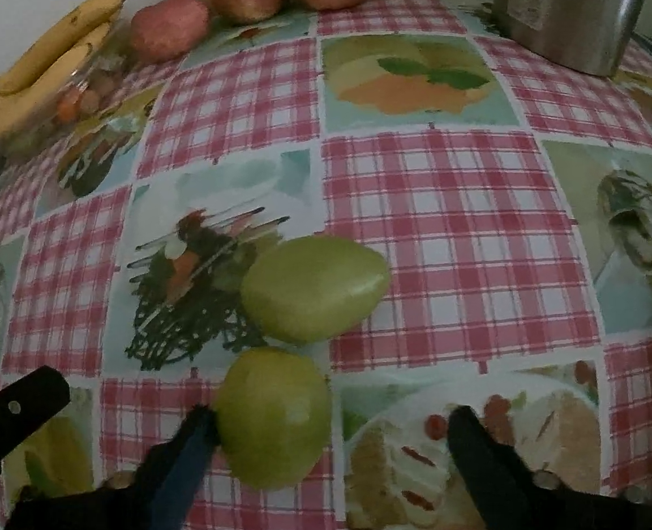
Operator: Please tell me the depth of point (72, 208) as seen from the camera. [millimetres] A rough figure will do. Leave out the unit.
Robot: 209
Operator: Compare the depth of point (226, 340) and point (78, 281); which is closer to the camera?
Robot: point (226, 340)
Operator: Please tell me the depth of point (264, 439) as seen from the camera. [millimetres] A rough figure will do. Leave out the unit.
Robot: 94
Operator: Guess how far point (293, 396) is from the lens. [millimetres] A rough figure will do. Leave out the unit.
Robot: 100
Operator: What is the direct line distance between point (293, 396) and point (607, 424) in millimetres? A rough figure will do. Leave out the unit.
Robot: 136
